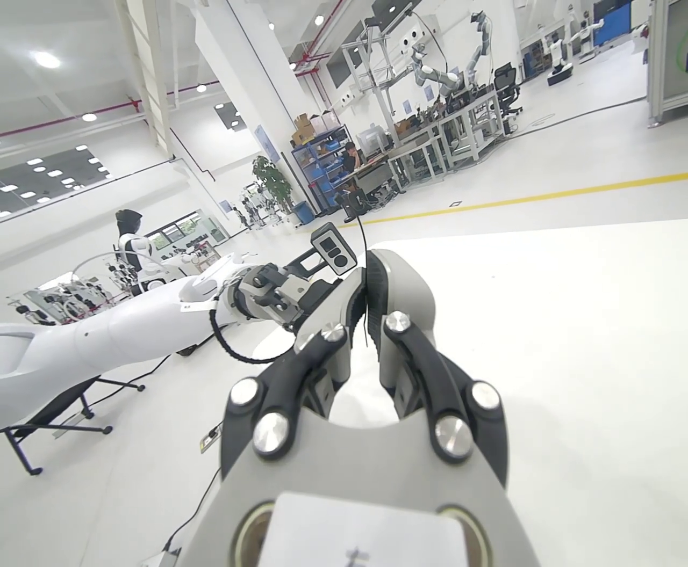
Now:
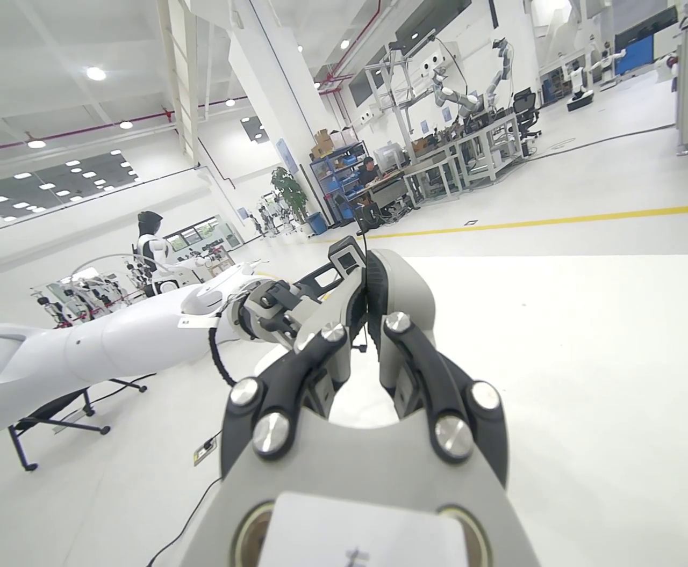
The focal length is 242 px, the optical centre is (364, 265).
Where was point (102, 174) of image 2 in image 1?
[70, 172]
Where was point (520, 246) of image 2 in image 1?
[501, 224]
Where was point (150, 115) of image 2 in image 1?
[115, 105]
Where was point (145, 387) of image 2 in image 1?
[143, 387]
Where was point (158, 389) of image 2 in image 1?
[157, 387]
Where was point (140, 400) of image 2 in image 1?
[139, 399]
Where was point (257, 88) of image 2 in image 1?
[229, 71]
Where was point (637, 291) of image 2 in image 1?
[586, 258]
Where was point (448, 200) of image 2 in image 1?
[433, 182]
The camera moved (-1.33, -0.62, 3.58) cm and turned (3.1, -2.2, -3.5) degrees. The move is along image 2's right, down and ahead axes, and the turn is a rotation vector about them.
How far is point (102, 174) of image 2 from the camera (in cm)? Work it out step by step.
Same point in image 1: (70, 172)
Lens distortion: small
Without the rotation = (70, 172) rotated by (-3.1, 2.2, 3.5) degrees = (103, 174)
Shift in x = 103 - 102 = 1 px, too small to triangulate
Depth ≈ 587.7 cm
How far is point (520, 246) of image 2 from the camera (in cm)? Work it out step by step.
Same point in image 1: (501, 224)
Lens distortion: small
Without the rotation = (501, 224) rotated by (-3.1, 2.2, 3.5) degrees = (514, 245)
Shift in x = 514 - 520 = -6 px, too small to triangulate
Depth ≈ 187.6 cm
